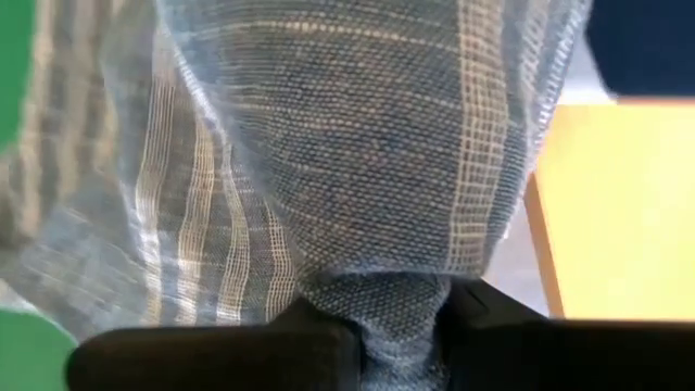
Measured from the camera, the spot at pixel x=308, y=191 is 6.8 centimeters away.
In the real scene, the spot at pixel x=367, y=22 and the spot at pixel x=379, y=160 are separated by 2.5 centimeters, point to point.
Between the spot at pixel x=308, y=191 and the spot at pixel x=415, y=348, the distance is 3.6 centimeters.
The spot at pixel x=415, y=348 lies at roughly 6.7 centimeters from the camera.
